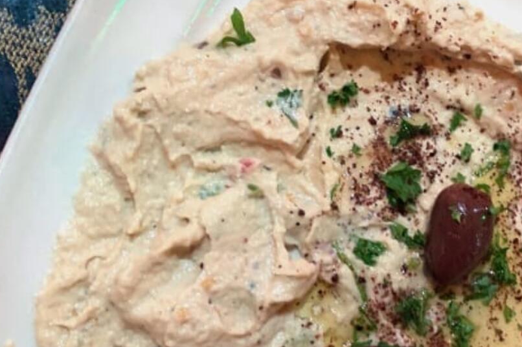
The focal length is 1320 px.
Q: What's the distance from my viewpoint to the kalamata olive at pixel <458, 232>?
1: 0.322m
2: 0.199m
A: 1
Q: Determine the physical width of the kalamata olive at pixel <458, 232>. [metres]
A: 0.016m
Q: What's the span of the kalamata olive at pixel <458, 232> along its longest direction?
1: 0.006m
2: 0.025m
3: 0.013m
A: 2
